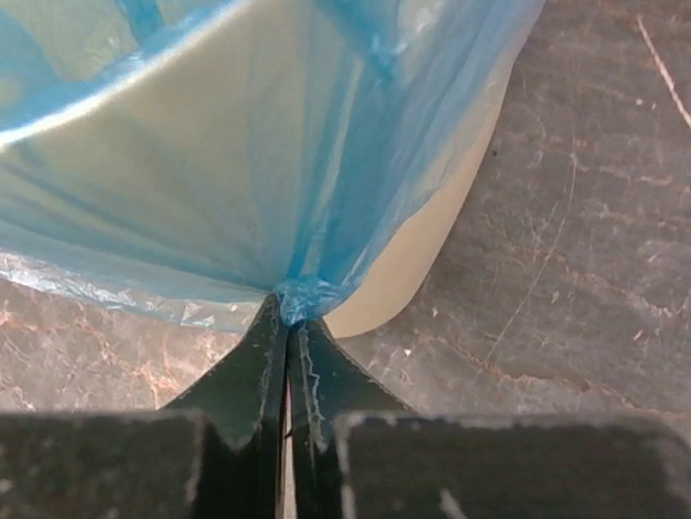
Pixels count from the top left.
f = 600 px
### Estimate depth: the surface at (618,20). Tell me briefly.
Approximately 33 centimeters.

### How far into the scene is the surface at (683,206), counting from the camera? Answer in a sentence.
The surface at (683,206) sits about 30 centimeters away.

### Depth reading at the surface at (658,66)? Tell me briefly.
Around 32 centimeters.

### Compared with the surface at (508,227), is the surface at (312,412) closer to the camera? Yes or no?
Yes.

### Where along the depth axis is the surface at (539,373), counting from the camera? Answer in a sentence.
The surface at (539,373) sits about 29 centimeters away.

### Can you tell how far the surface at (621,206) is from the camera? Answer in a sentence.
Its depth is about 30 centimeters.

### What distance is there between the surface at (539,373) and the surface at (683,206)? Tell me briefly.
About 11 centimeters apart.

